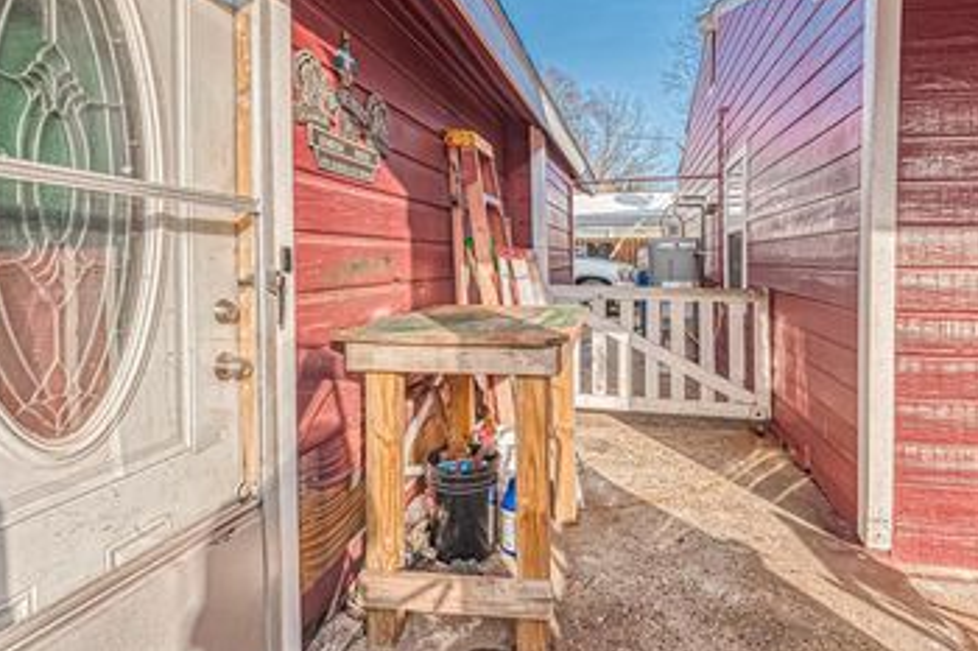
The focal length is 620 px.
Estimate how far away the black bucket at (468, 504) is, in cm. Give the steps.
Edge pixels: (465, 458), (464, 562)
Actual size ≈ 36.9 cm
Apparent size = √((465 − 464)² + (562 − 458)²) = 104 px
Distance = focal length × actual size ÷ apparent size = 620 × 36.9 ÷ 104 = 220.0 cm
